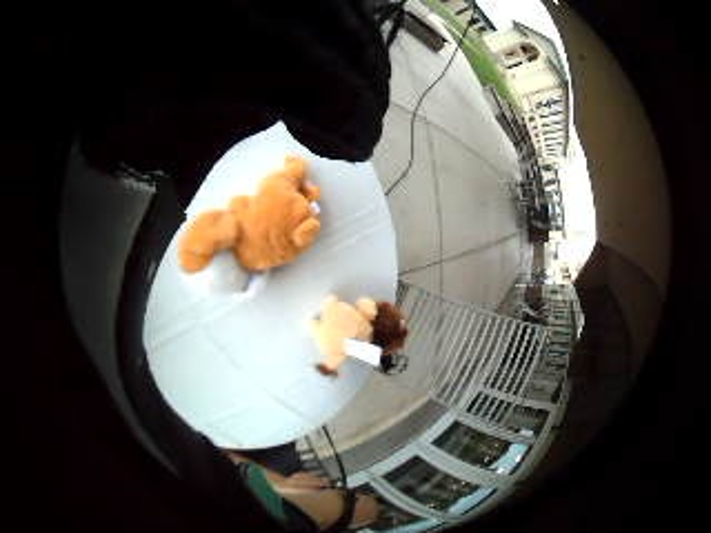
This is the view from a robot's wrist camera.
For this image, is the camera closer to the surface at (421, 178) or not, when compared with the surface at (354, 249)? -> No
What's the z-distance of the surface at (425, 252) from the camera? -> Maybe 151.8 centimeters.
What's the z-distance of the surface at (218, 312) from the camera? -> It's roughly 16.5 centimeters from the lens.
